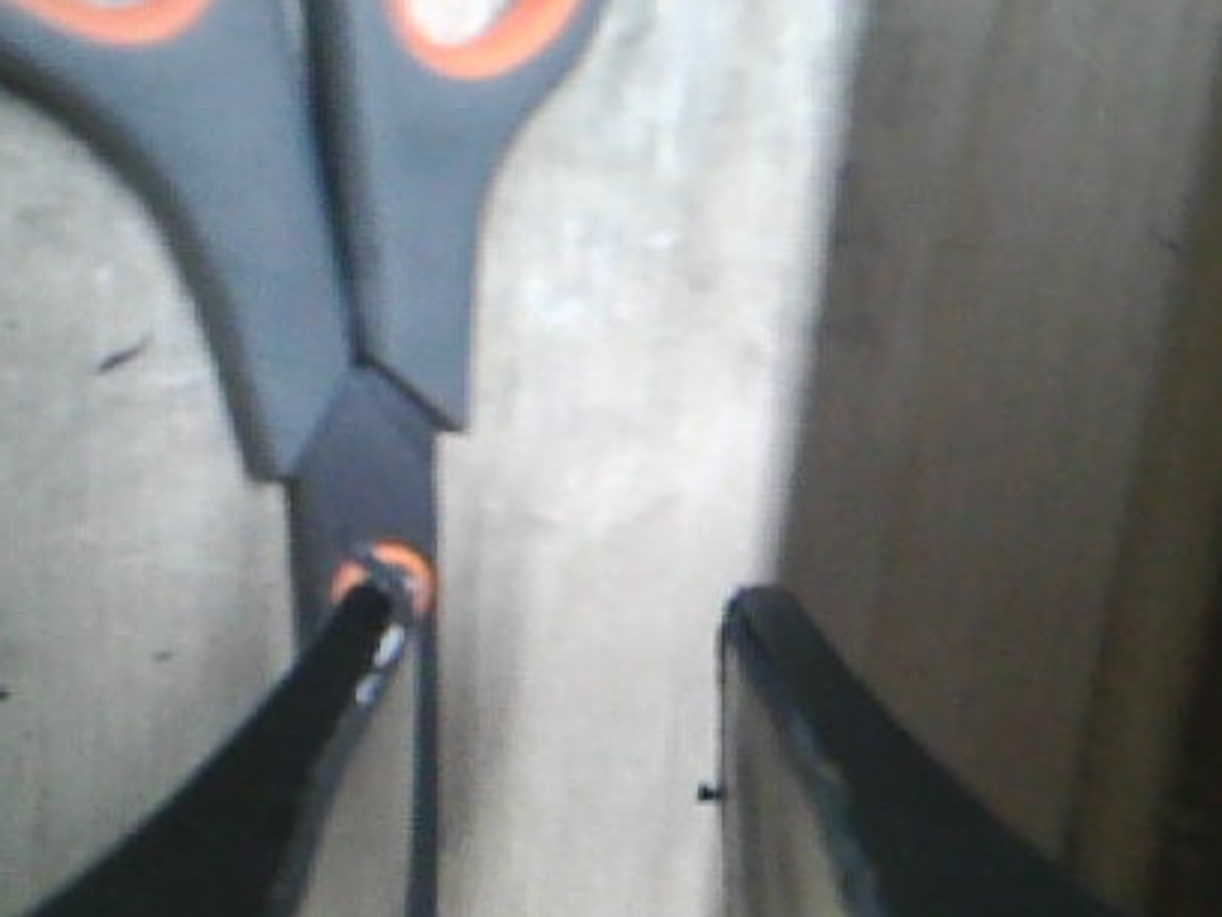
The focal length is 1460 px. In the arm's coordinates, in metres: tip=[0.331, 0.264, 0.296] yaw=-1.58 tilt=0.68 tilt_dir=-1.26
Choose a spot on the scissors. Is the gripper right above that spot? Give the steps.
Scissors: at (309, 175)
Spot straight below the gripper: (294, 527)
Gap right in the image ≈ 0.004 m
Gap up in the image ≈ 0.038 m
Image right, in the arm's axes = (cos(yaw), sin(yaw)) = (cos(-1.58), sin(-1.58)) = (-0.009, -1.000)
Image up, in the arm's axes = (-sin(yaw), cos(yaw)) = (1.000, -0.009)
Move = gap right × image right + gap up × image up = 0.004 × (-0.009, -1.000) + 0.038 × (1.000, -0.009) = (0.038, -0.004) m
Target = tip + move = (0.331, 0.264) + (0.038, -0.004) = (0.369, 0.260) m
Distance to move = √(0.038² + (-0.004)²) = 0.038 m
Lined up (within 0.02 m)? 0.038 ≥ 0.02, so no
